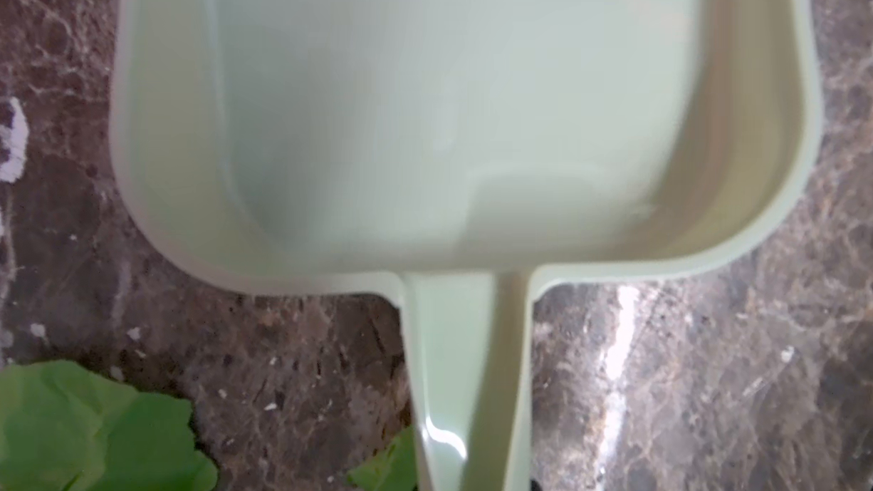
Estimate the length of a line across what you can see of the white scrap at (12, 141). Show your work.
True size ≈ 2.1 cm
Edges: (11, 182), (14, 98)
Size in the image = √((14 − 11)² + (182 − 98)²) = 84 px
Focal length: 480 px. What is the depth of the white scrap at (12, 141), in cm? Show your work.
Depth = focal length × true size / size in the image = 480 × 2.1 / 84 = 12.0 cm
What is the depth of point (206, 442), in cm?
13.4
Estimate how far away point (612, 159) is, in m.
0.098
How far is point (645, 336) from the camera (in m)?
0.128
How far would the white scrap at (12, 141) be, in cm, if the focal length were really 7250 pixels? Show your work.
Depth = focal length × true size / size in the image = 7250 × 2.1 / 84 = 181.2 cm
